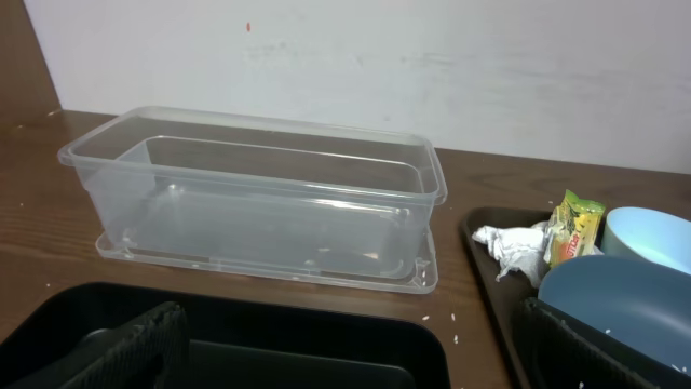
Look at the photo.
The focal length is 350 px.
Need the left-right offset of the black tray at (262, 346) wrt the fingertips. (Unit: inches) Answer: left: 2.5 in
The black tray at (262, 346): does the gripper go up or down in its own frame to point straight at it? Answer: down
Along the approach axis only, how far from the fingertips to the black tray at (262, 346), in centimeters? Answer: approx. 11.4 cm
